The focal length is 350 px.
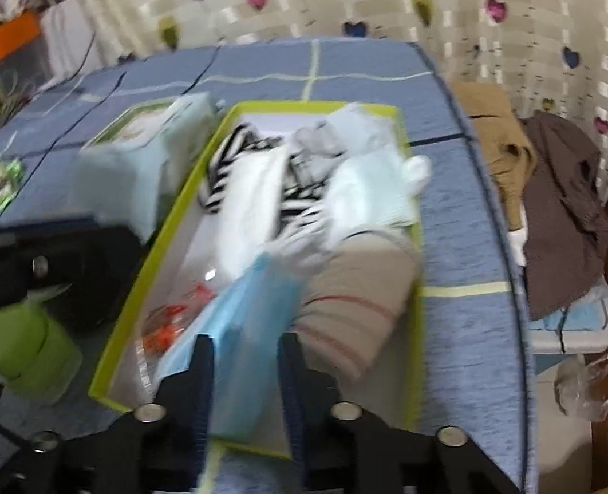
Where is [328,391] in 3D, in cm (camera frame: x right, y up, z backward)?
(0.8, -3.9, -9.0)

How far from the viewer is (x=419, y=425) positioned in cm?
15.7

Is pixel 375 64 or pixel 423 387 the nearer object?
pixel 423 387

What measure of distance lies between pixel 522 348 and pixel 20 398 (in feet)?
1.052

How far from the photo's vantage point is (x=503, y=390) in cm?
15.9

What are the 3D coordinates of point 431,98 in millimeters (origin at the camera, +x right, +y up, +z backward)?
(147, 161, -349)

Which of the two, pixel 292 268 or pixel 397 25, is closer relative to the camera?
pixel 292 268

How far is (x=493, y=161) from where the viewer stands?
1.396ft

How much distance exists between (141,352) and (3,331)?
0.271 feet

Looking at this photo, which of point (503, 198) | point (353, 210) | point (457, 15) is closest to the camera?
point (353, 210)

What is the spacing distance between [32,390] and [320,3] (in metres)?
0.691

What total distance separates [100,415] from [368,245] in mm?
176

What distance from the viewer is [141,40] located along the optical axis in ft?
1.873

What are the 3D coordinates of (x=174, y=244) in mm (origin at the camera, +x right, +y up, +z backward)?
(-85, 2, -221)

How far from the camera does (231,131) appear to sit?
27.8 cm

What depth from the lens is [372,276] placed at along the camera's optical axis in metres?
0.166

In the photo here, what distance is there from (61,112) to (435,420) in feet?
2.097

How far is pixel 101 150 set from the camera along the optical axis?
0.702 feet

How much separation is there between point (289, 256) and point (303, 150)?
0.343ft

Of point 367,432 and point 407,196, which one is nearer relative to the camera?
point 367,432

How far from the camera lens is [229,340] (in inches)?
5.58

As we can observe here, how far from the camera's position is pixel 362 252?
17.2cm

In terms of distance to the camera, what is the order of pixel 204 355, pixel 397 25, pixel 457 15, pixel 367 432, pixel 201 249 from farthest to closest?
pixel 397 25 > pixel 457 15 > pixel 201 249 > pixel 204 355 > pixel 367 432
